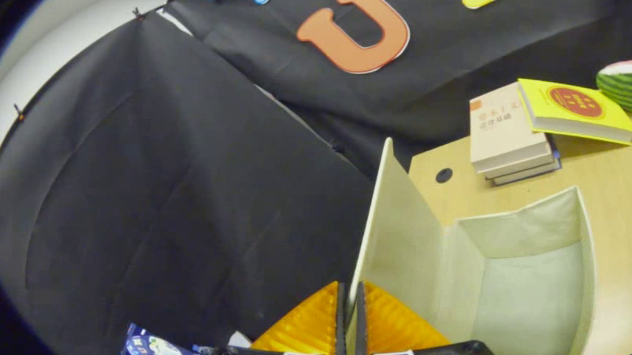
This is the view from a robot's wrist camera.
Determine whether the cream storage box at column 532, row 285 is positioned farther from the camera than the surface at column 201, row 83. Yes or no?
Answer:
no
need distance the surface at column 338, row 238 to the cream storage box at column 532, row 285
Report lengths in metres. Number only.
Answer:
0.694
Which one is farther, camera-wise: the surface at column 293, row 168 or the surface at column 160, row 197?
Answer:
surface at column 293, row 168
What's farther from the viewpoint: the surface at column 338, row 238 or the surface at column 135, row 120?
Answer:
surface at column 338, row 238
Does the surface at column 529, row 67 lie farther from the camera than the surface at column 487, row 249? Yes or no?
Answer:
yes
